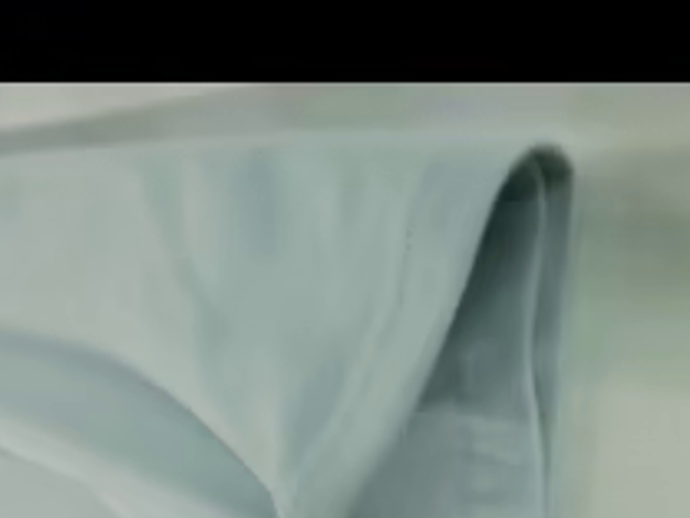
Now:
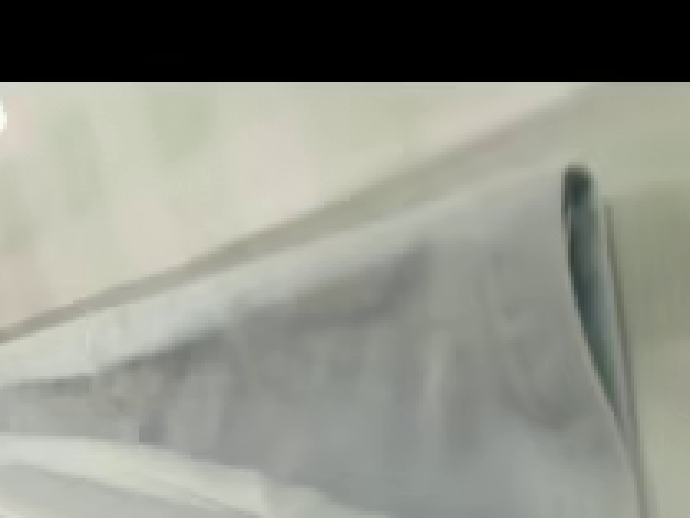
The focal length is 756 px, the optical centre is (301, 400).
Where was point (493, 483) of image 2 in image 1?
[410, 483]
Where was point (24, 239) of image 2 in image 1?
out of view
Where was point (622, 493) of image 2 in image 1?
[529, 508]
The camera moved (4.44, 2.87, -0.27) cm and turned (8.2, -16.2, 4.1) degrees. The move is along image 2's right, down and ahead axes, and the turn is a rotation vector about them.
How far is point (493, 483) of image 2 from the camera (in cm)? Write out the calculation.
In image 1: (410, 483)
Lens distortion: small
Without the rotation = (410, 483) rotated by (-8.2, 16.2, -4.1) degrees = (662, 591)
Parallax in x = 662 - 493 = 169 px
Pixels from centre = 662 - 301 = 361 px
Depth = (focal length * move right - pixels from centre * move ahead) / parallax = (756 * 4.44 - 361 * (-0.27)) / 169 = (3356.64 - (-97.47)) / 169 = 3454.11 / 169 = 20.4 cm
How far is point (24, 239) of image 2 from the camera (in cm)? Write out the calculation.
In image 1: out of view, so can't triangulate
Depth: about 37.6 cm
